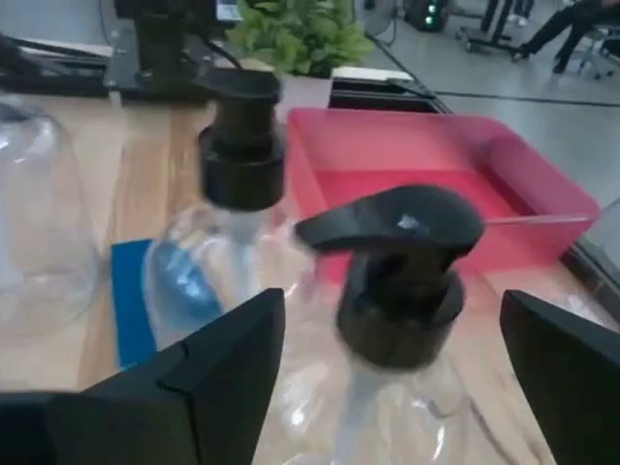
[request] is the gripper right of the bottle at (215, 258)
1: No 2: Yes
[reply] 2
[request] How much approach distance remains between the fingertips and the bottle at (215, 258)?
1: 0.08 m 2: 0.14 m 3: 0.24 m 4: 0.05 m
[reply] 4
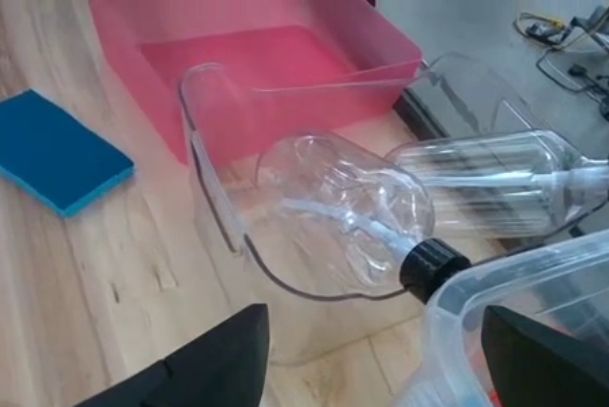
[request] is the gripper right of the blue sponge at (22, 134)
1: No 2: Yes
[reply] 2
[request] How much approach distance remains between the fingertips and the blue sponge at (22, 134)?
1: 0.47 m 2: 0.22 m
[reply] 2
